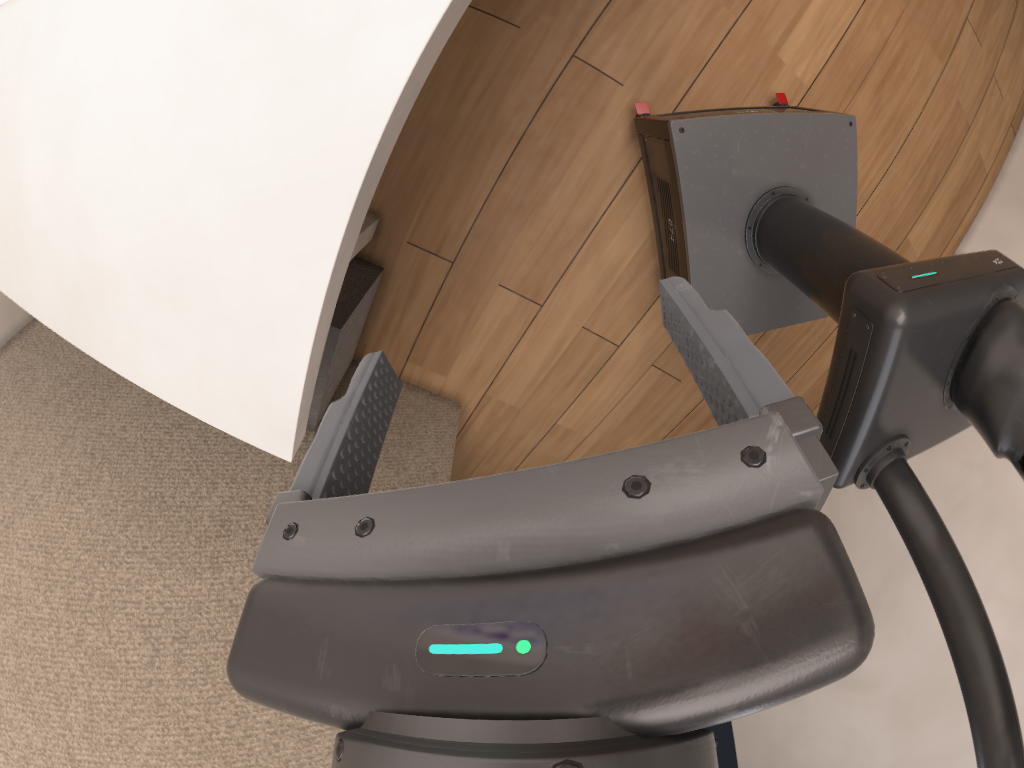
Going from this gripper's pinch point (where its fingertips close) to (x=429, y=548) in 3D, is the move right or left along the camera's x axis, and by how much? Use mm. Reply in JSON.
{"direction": "left", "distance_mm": 17}

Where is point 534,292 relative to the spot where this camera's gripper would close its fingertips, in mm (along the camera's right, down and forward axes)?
(60, -237, 945)

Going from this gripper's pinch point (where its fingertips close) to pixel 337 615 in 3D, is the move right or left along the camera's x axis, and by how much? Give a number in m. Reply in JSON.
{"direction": "left", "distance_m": 0.032}

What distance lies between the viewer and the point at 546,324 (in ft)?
3.812

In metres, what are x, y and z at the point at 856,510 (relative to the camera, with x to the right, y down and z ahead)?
(1.322, 0.485, 1.077)

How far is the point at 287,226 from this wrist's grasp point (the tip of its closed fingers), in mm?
258

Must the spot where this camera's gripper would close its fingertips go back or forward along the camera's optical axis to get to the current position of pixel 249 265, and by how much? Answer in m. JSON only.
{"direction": "forward", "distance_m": 0.148}

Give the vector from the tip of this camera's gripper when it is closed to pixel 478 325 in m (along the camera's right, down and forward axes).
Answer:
(-0.102, -0.153, 1.013)

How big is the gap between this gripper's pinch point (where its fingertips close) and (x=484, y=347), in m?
1.068

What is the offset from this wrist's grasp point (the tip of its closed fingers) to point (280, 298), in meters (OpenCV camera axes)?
(-0.219, -0.061, 0.170)

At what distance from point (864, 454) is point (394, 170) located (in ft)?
3.545

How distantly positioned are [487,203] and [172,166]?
2.609 feet

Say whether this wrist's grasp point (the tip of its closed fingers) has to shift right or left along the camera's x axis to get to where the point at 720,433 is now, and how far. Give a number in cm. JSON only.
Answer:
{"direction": "right", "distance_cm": 3.3}

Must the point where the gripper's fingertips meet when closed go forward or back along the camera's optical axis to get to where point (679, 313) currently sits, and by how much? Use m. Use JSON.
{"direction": "back", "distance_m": 0.033}

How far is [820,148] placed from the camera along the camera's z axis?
1.763 feet

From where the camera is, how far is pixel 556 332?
1.178m

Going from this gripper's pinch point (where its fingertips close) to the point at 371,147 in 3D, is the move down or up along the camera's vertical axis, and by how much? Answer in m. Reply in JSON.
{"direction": "up", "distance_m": 0.156}

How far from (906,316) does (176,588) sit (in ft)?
3.705

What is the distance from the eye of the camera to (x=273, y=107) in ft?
0.715

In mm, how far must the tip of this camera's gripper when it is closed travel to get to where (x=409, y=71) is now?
221
